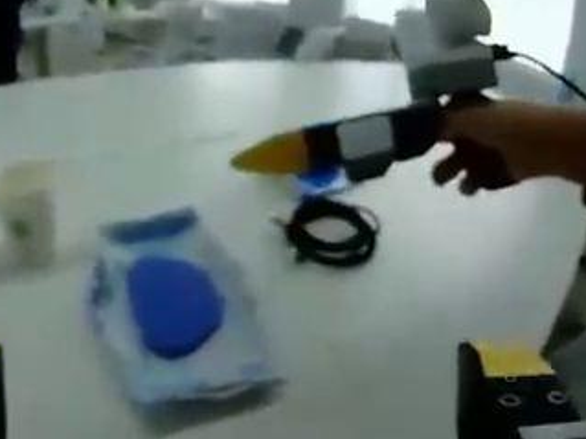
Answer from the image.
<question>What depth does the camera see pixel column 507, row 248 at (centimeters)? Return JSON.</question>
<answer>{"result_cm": 47.7}</answer>
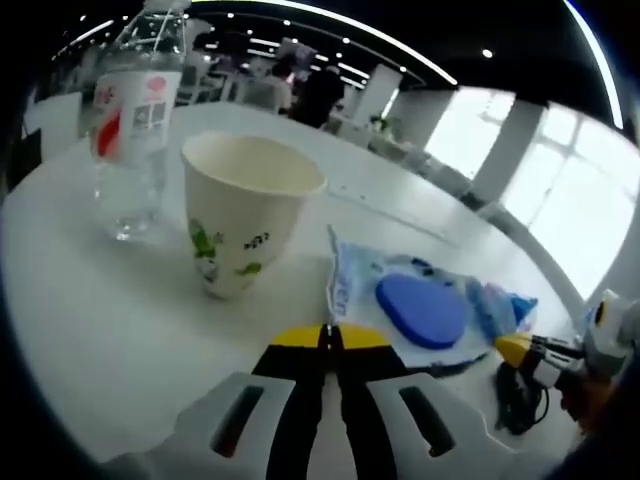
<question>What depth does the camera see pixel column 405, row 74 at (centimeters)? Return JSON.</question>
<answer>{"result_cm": 418.0}</answer>
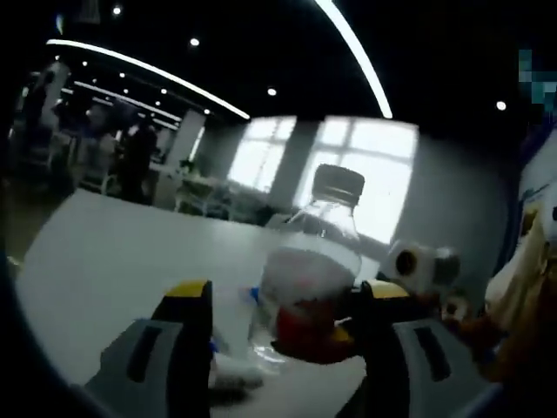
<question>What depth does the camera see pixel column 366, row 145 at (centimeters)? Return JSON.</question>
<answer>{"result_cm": 249.6}</answer>
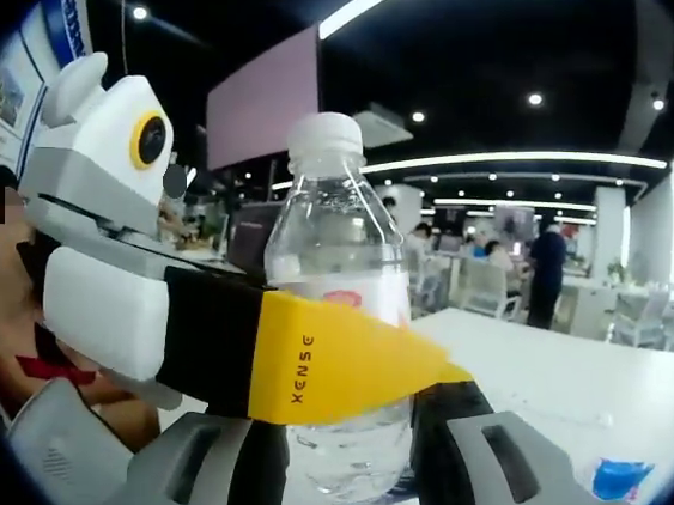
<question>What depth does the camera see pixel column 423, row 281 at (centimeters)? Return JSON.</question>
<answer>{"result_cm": 290.2}</answer>
